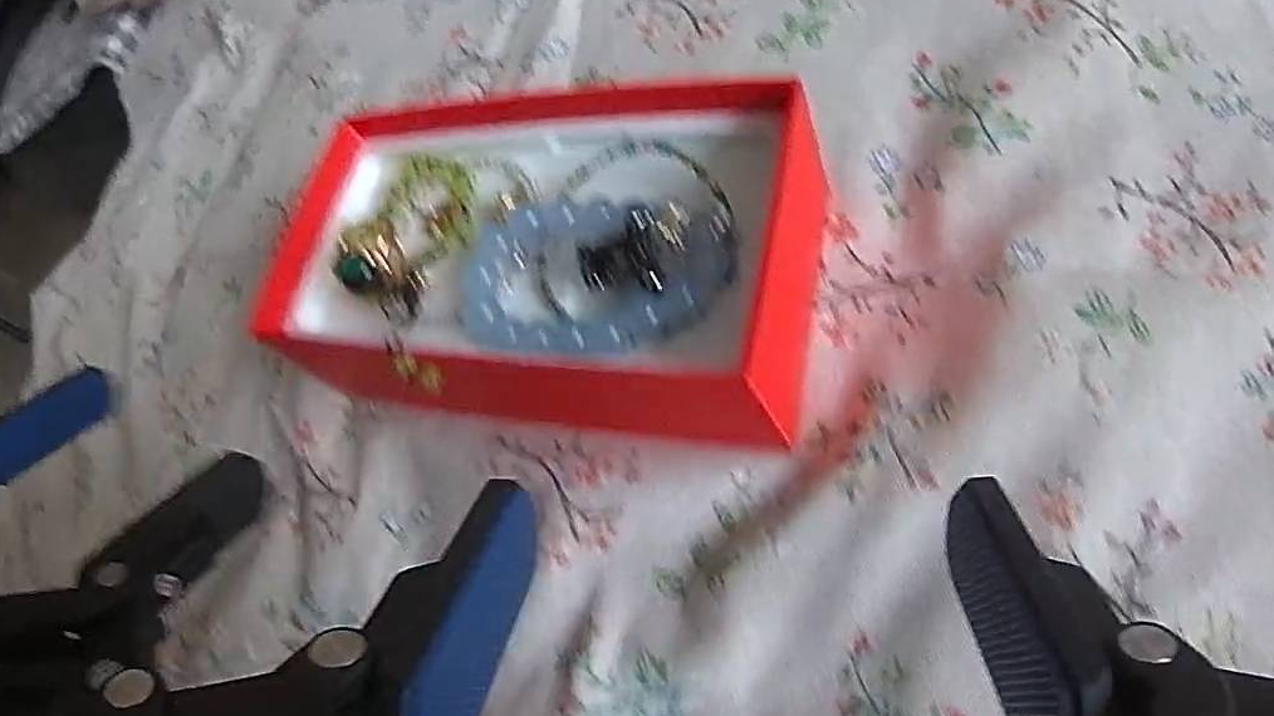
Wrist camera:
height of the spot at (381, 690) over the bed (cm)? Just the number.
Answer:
14.2
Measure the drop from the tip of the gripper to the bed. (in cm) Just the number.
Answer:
8.2
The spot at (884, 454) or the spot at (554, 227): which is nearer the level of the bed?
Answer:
spot at (884, 454)
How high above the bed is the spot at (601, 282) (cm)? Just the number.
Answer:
3.8
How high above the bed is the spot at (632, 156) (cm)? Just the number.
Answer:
3.5
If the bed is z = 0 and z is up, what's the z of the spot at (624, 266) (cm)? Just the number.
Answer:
4.0
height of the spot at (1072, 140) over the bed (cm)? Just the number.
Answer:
0.0
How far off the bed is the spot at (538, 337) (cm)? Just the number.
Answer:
3.7
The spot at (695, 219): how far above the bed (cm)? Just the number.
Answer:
3.4
